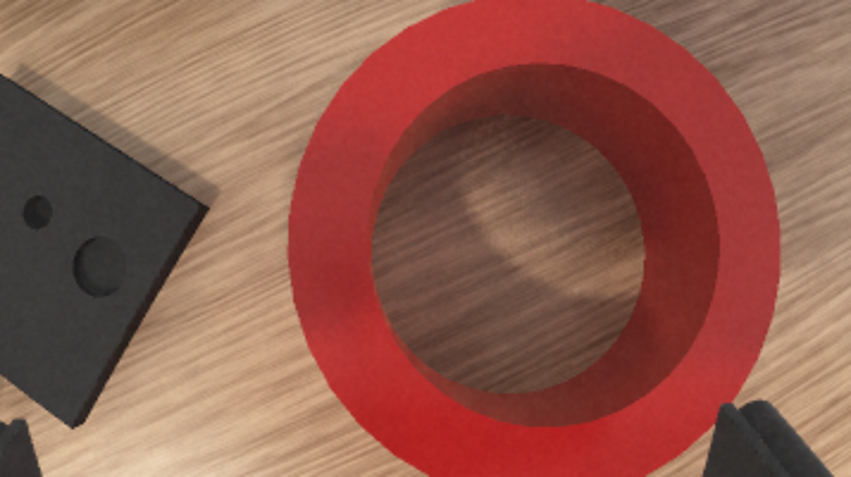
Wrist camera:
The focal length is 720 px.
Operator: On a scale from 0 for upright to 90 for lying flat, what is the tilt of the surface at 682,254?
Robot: Roughly 0°.
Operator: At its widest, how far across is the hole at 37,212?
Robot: Roughly 0.4 inches.
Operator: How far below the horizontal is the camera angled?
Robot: Roughly 85°.
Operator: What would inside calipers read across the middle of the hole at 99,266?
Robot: Roughly 0.6 inches.
